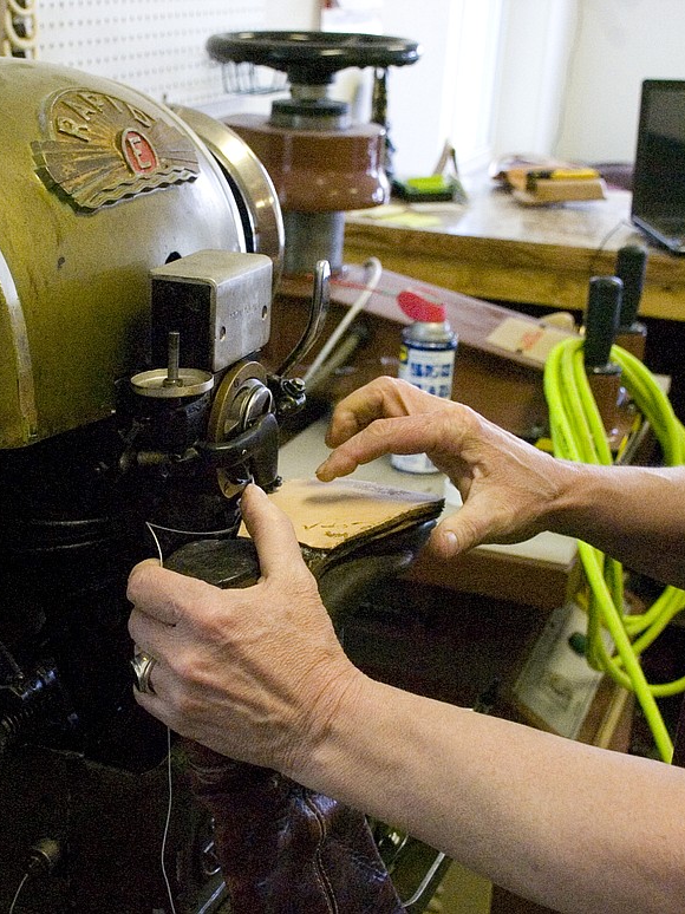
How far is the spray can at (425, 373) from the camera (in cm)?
151.5
